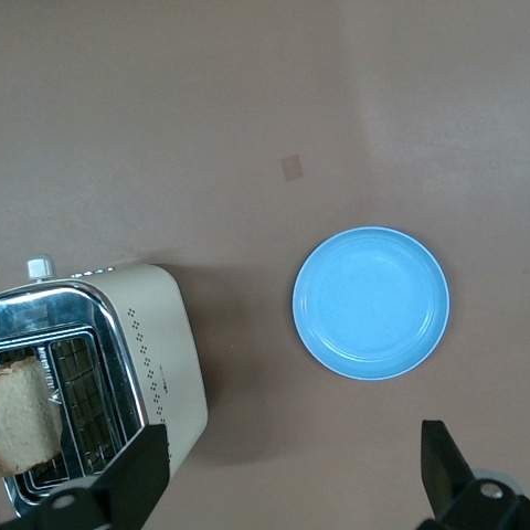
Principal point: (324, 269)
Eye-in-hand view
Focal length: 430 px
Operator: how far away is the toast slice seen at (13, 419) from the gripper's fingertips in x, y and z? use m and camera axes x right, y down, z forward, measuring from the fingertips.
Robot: [-0.273, 0.074, 0.222]
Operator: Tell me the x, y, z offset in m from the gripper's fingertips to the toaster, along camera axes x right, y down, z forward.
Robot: [-0.190, 0.000, 0.231]
